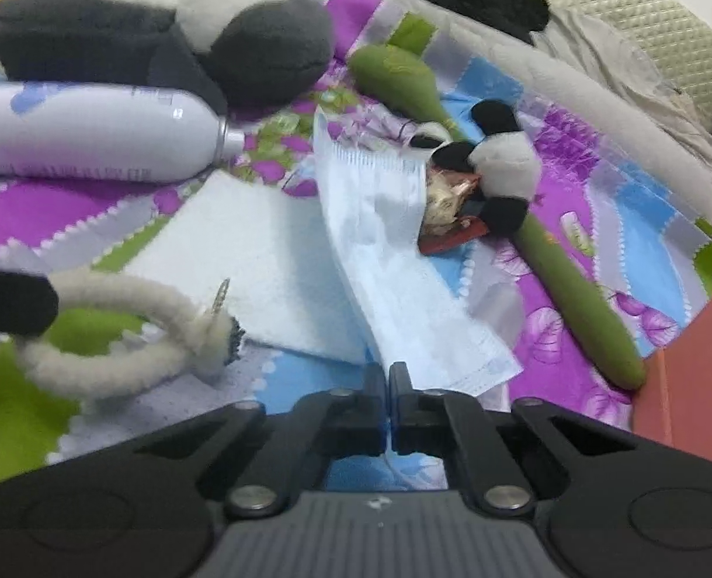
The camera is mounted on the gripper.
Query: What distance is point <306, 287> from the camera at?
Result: 21.7 centimetres.
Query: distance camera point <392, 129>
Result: 37.7 centimetres.
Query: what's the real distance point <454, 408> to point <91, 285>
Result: 11.8 centimetres.
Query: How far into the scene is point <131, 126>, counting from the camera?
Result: 21.9 centimetres.
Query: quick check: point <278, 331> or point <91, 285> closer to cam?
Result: Point <91, 285>.
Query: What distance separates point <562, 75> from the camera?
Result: 49.0 centimetres.
